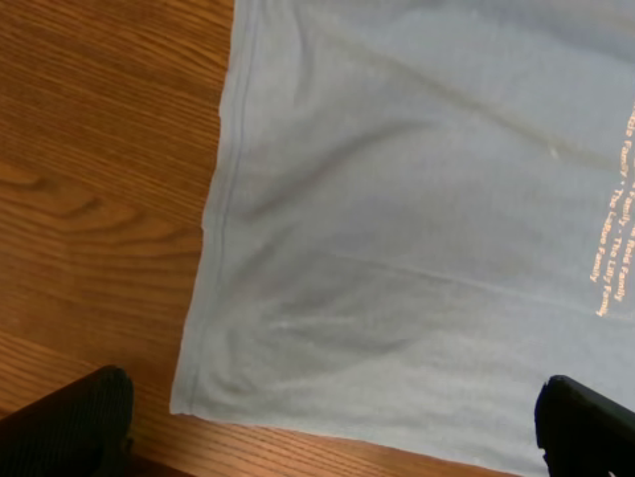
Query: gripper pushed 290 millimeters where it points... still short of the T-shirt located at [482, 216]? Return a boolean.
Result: false
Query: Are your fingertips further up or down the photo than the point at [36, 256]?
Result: down
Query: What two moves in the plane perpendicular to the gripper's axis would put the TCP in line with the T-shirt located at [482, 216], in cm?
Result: 9.0 centimeters to the right; 3.3 centimeters down
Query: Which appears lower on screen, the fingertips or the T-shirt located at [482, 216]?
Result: the fingertips
